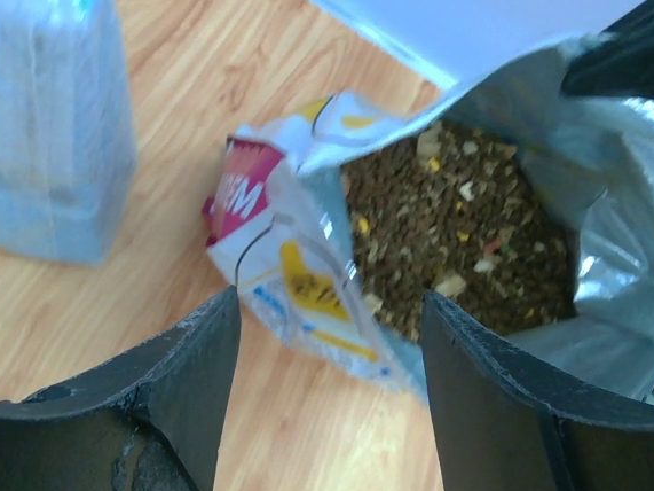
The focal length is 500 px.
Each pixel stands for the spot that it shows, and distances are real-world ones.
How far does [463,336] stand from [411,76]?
0.511m

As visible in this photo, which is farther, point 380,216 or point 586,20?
point 586,20

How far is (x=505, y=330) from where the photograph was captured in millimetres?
315

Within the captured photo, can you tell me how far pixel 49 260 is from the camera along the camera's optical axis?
354 mm

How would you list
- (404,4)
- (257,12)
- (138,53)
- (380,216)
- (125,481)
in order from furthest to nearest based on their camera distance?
(404,4) → (257,12) → (138,53) → (380,216) → (125,481)

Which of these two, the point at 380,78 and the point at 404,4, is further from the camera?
the point at 404,4

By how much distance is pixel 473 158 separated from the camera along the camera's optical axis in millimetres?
351

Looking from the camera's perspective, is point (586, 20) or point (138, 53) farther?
point (586, 20)

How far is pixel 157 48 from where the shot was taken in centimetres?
45.1

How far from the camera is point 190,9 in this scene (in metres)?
0.480

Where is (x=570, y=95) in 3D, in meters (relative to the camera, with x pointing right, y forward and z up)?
(0.097, 0.193, 0.059)

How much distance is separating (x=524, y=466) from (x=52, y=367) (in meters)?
0.345

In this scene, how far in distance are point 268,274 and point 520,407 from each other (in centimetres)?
20.5

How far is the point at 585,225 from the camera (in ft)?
0.943

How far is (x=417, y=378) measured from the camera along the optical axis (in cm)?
17.8

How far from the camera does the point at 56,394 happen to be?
7.5 cm

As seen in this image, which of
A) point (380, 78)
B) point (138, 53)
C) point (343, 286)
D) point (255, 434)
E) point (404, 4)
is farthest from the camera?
point (404, 4)

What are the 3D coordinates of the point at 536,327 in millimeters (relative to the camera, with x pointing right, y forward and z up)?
(125, 291, -49)

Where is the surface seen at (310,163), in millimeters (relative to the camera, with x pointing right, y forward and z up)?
(-5, 160, 26)

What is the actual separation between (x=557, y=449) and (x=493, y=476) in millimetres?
28

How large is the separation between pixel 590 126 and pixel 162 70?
1.178 ft

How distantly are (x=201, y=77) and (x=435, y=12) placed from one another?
0.321m

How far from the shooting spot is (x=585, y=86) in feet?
0.614
